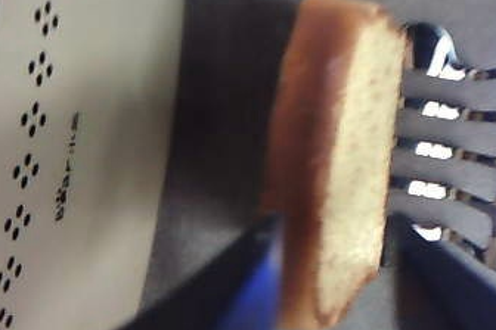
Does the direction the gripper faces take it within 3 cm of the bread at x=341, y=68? yes
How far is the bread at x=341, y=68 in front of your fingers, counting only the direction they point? approx. 5.9 cm
